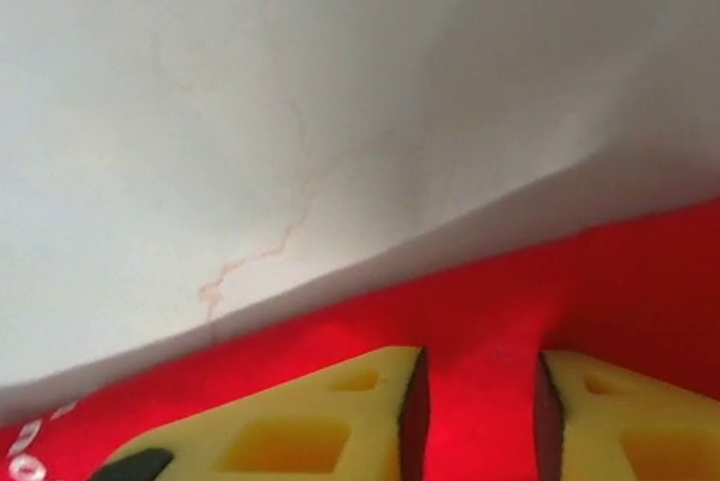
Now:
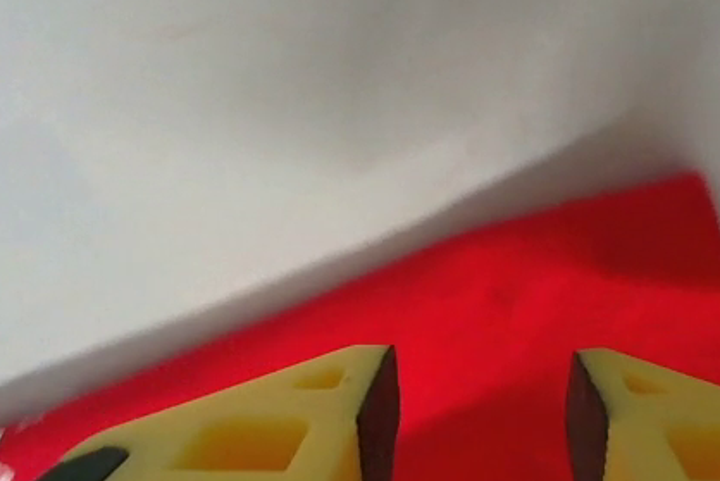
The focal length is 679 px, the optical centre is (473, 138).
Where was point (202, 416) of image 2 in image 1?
on the gripper
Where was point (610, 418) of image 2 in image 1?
on the gripper
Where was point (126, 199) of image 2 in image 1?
out of view
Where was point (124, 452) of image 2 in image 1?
on the gripper
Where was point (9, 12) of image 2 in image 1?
out of view
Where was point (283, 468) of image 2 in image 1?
on the gripper
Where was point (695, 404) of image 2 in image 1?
on the gripper
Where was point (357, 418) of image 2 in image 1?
on the gripper
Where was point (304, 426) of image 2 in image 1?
on the gripper
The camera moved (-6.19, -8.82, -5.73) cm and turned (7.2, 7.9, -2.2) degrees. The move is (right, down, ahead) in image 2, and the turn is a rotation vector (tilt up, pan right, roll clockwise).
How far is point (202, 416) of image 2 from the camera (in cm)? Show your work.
Match in image 1: it moves with the camera, so can't triangulate
Depth: about 7.0 cm
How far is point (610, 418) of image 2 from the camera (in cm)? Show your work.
Match in image 1: it moves with the camera, so can't triangulate
Depth: about 7.1 cm
